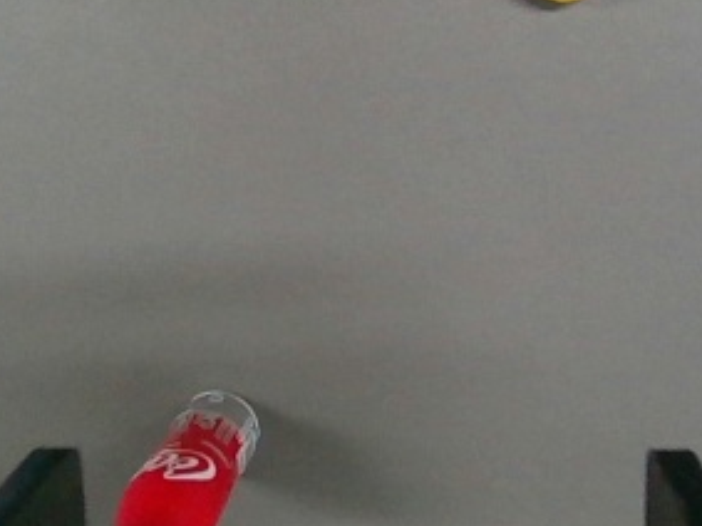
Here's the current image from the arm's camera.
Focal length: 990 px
If I'm looking through this camera, how far away is the surface at (x=606, y=415), in m? A rough figure will do. Digits only.
0.61

The surface at (x=6, y=425) from the surface at (x=576, y=442), distance, in m? A rough figure will do. Digits only.
0.36

Give me the depth of the surface at (x=236, y=514). Give it in m. A rough figure will do. Digits only.
0.65

